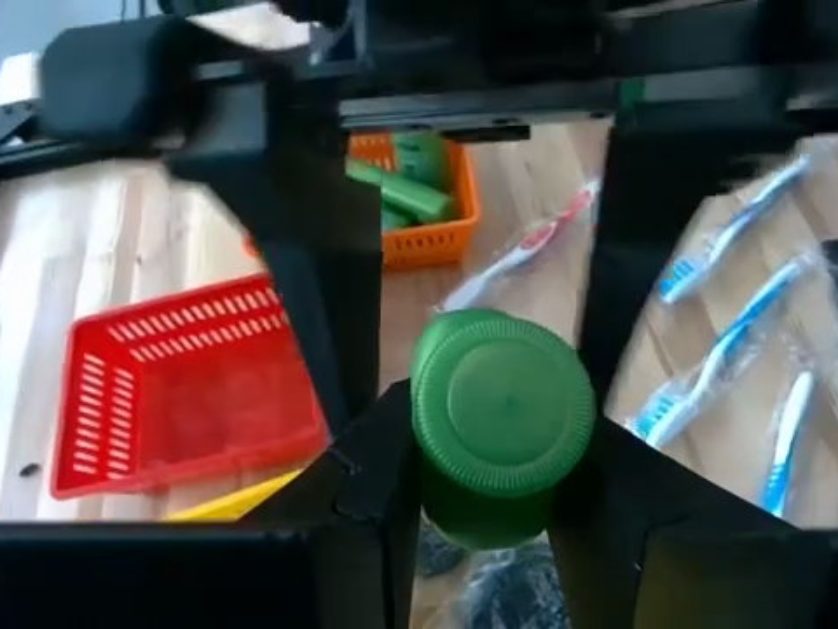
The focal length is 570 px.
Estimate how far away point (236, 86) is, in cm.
12.0
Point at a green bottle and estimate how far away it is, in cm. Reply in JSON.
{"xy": [501, 392], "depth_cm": 7.5}
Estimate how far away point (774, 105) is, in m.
0.090
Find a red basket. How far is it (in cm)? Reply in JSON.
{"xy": [187, 400], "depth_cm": 37.6}
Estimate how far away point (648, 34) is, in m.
0.106
